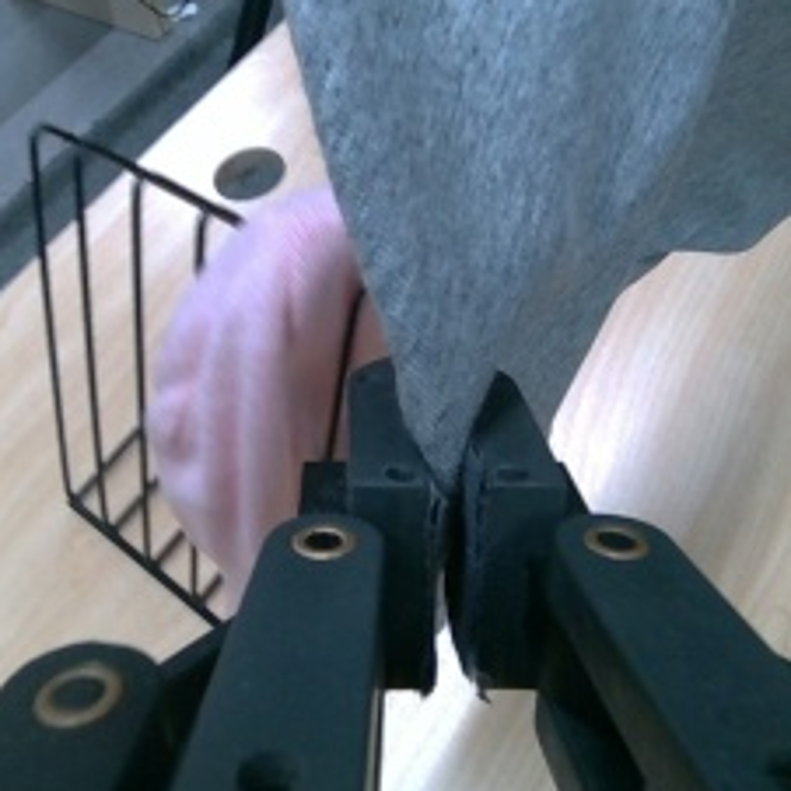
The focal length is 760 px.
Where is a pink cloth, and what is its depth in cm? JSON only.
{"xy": [260, 379], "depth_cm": 20.3}
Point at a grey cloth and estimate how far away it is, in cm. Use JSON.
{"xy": [551, 152], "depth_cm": 8.7}
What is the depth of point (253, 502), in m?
0.225
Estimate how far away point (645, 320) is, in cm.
39.8
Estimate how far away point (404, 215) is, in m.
0.081
